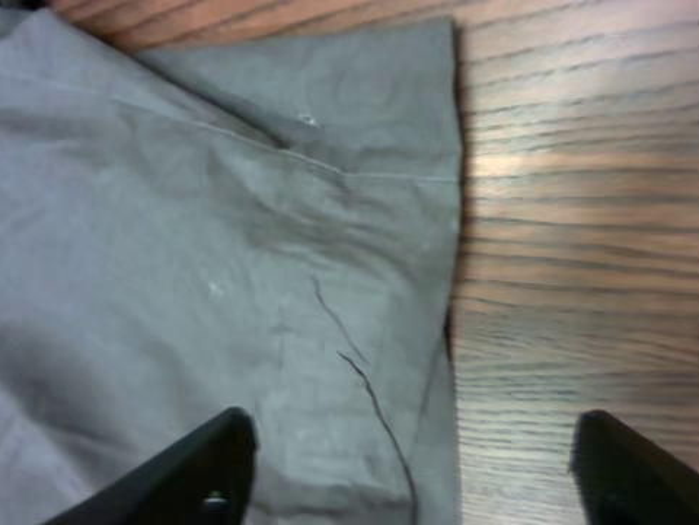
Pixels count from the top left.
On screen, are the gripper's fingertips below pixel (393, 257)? yes
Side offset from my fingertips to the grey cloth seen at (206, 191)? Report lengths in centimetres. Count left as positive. 8.9
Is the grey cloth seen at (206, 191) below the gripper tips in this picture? no
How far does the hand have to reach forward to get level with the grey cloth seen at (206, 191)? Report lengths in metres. 0.121
